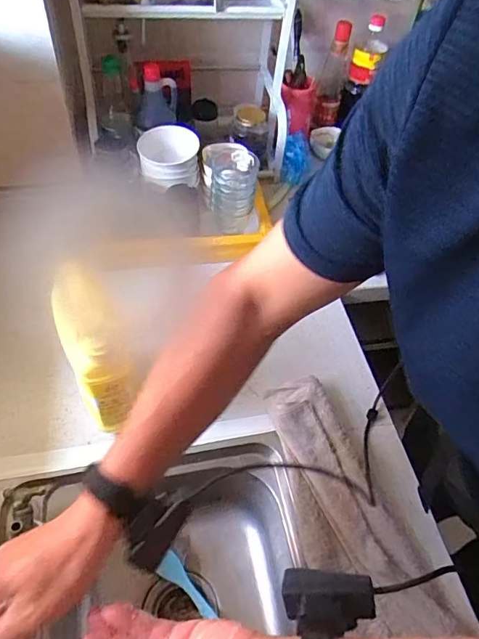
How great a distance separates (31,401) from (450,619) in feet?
2.070

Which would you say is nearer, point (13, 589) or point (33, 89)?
point (13, 589)

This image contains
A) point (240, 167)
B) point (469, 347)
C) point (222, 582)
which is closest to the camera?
point (469, 347)

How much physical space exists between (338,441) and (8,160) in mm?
795

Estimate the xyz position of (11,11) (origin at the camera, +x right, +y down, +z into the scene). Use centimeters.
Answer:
(-52.4, -70.8, 107.1)

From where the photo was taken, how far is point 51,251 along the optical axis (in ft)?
2.747

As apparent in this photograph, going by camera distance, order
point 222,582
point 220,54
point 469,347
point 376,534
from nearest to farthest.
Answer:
point 469,347
point 376,534
point 222,582
point 220,54

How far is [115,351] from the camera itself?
0.519 metres

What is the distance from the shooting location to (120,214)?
0.842 m

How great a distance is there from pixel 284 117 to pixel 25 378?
750mm

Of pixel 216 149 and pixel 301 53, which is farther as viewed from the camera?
pixel 301 53

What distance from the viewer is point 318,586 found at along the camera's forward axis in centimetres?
36.8

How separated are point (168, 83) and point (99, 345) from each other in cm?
64.3

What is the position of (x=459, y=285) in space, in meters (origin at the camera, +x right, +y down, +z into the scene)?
(0.135, -0.021, 0.287)

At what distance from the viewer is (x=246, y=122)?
3.234 feet

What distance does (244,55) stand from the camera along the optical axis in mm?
1057

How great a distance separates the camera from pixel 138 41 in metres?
0.897

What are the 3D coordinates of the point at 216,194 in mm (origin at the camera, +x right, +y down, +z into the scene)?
(-41, -224, 838)

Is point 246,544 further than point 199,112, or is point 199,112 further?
point 199,112

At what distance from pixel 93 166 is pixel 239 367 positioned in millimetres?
561

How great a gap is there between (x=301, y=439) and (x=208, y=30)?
0.876 metres

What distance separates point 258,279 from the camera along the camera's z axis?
399mm

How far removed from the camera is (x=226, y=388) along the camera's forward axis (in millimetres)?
440
